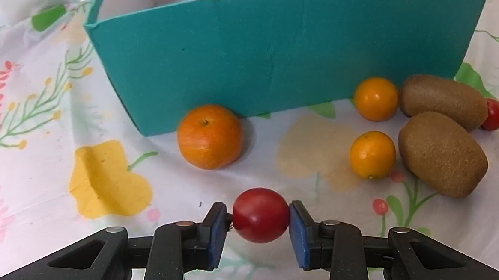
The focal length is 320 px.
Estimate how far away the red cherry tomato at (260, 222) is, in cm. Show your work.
Physical span ≈ 2.5 cm
Edge pixels: (260, 187), (260, 242)
Apparent span = 242 − 187 = 55 px
Depth = focal length × physical span / apparent span = 320 × 2.5 / 55 = 14.5 cm
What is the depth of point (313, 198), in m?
0.205
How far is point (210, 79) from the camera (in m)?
0.207
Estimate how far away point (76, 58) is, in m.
0.314
